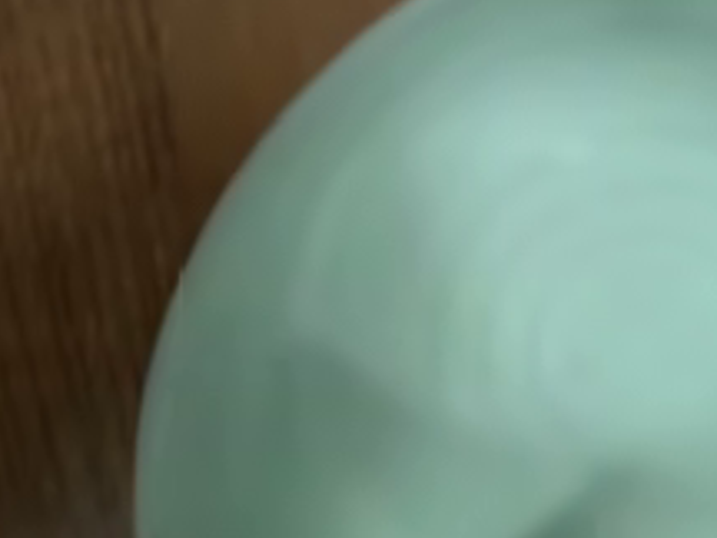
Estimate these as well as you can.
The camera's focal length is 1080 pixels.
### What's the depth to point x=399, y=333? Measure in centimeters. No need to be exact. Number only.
14

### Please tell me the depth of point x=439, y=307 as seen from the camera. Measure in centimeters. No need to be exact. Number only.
14

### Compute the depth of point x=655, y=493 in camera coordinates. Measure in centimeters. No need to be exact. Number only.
15

